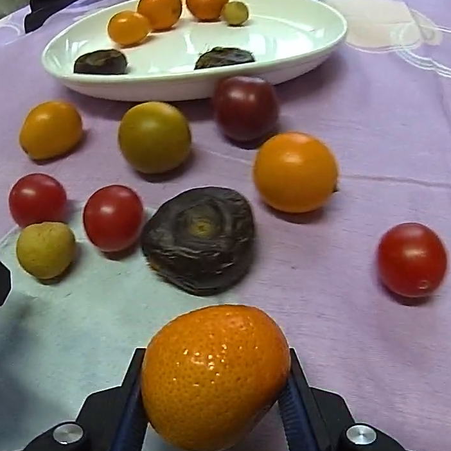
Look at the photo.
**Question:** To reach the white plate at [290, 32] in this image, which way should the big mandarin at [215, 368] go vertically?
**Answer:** up

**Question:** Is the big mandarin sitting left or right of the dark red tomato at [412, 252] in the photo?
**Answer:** left

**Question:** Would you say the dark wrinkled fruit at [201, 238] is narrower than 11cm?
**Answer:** yes

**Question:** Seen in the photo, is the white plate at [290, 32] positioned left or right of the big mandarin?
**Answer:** right

